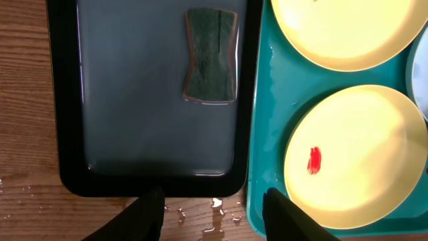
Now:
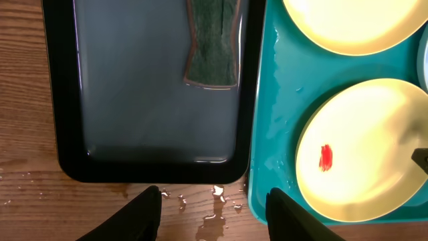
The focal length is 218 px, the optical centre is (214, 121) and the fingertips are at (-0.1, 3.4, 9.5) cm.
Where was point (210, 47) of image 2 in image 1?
[208, 64]
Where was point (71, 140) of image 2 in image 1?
[72, 155]
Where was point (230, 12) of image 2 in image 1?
[227, 32]
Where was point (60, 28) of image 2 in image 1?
[64, 46]
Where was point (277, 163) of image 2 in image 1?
[275, 175]
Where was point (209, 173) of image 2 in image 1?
[208, 186]
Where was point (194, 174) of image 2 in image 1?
[194, 187]
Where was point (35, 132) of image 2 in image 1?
[37, 146]
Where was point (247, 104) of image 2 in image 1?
[244, 118]
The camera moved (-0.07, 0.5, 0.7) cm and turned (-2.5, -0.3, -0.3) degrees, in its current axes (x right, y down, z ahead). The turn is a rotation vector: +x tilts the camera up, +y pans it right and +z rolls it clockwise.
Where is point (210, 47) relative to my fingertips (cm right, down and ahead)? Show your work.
Same point in image 1: (208, 64)
Lens distortion: small
Without the rotation = (208, 64) rotated by (2.5, 0.3, 0.3) degrees = (209, 54)
Shift in y = 54 − 47 = 7 px, too small to triangulate
Depth by eye ≈ 20.9 cm
Right of the camera = (x − centre x) × depth / focal length = (210 − 214) × 20.9 / 218 = -0.4 cm
Down from the camera = (y − centre y) × depth / focal length = (47 − 121) × 20.9 / 218 = -7.1 cm
Offset = (right, down, depth) − fingertips = (-0.4, -7.1, 20.9) − (-0.1, 3.4, 9.5) = (-0.3, -10.5, 11.4) cm
Between the fingers? no
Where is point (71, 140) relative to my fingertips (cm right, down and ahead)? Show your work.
Same point in image 1: (72, 155)
Lens distortion: small
Without the rotation = (72, 155) rotated by (2.5, 0.3, 0.3) degrees = (74, 144)
Shift in y = 144 − 140 = 4 px, too small to triangulate
Depth by eye ≈ 21.9 cm
Right of the camera ≈ -14.6 cm
Down from the camera ≈ 2.0 cm
Offset = (right, down, depth) − fingertips = (-14.6, 2.0, 21.9) − (-0.1, 3.4, 9.5) = (-14.5, -1.4, 12.4) cm
Between the fingers? no
